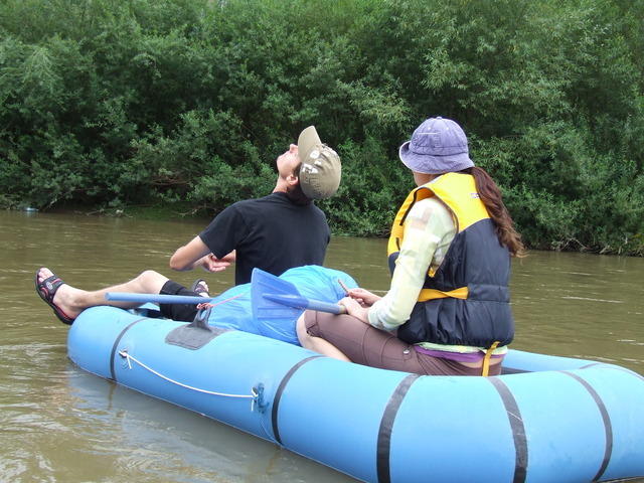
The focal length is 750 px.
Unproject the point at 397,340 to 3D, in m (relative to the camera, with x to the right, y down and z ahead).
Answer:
(0.29, 0.38, 2.84)

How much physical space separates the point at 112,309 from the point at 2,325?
1.11 m

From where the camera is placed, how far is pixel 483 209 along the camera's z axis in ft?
8.73

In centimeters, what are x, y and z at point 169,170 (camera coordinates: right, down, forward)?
(-325, -151, 1600)

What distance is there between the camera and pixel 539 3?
1489 cm

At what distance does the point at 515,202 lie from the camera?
14.2 m

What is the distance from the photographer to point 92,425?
3.06 meters

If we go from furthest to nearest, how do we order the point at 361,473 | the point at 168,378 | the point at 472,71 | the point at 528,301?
1. the point at 472,71
2. the point at 528,301
3. the point at 168,378
4. the point at 361,473

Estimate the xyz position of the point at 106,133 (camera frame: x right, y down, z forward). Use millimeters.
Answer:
(-4707, -2359, 16344)

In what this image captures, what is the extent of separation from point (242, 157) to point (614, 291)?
10.3 meters

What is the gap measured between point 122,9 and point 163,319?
14805 millimetres

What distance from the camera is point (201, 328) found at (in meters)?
3.43

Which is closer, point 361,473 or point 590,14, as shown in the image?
point 361,473

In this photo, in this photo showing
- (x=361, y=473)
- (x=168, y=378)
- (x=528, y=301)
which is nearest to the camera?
(x=361, y=473)

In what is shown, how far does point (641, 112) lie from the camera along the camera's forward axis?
1532 centimetres

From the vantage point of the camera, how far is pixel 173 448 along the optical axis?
113 inches

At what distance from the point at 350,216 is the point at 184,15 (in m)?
7.08

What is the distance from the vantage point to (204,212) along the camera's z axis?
53.2 ft

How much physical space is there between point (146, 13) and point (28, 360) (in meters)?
15.1

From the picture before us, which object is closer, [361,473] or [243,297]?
[361,473]

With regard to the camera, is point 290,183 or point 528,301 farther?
point 528,301

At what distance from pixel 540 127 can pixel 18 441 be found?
13.3 metres

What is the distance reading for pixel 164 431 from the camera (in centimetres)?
306
